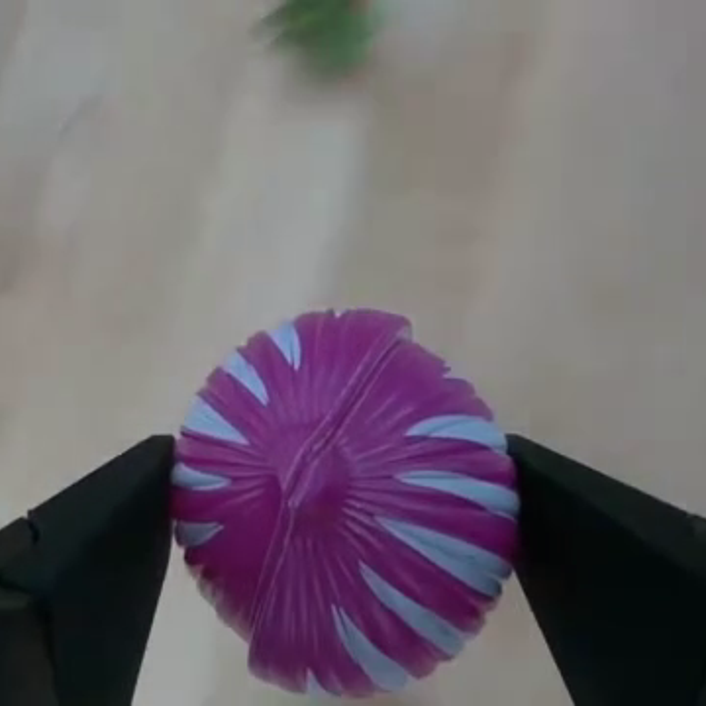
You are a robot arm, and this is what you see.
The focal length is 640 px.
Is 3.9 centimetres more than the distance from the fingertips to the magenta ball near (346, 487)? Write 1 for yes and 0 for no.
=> 1
